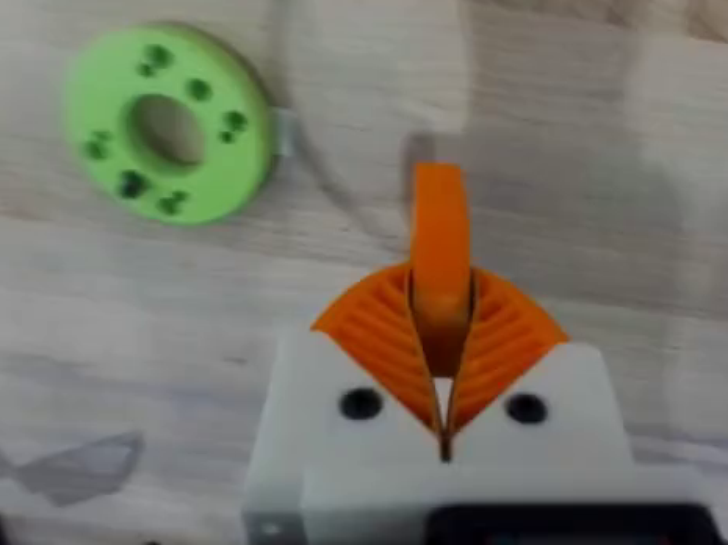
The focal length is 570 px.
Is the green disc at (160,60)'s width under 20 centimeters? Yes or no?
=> yes
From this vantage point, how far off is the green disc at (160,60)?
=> 24.2 centimeters
